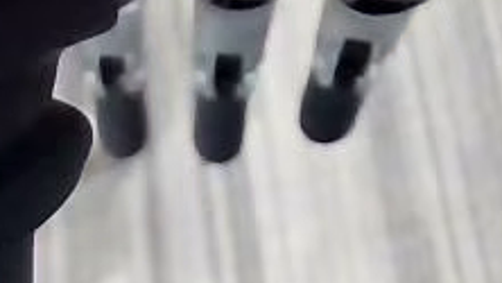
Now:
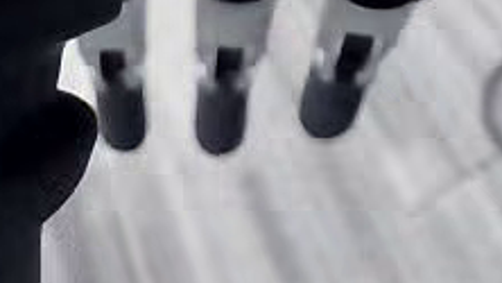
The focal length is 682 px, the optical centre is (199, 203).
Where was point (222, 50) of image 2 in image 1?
on the gripper
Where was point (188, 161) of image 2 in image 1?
out of view
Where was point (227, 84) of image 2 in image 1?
on the gripper
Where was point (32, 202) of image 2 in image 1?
on the gripper
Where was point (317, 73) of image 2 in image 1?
on the gripper
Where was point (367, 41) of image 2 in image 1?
on the gripper
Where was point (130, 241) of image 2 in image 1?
out of view
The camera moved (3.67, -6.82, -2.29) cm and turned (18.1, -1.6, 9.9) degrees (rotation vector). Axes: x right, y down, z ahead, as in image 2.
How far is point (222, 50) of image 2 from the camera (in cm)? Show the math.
In image 1: it moves with the camera, so can't triangulate
Depth by eye ≈ 16.4 cm
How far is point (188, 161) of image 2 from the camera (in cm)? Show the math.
In image 1: out of view, so can't triangulate
Depth by eye ≈ 66.8 cm
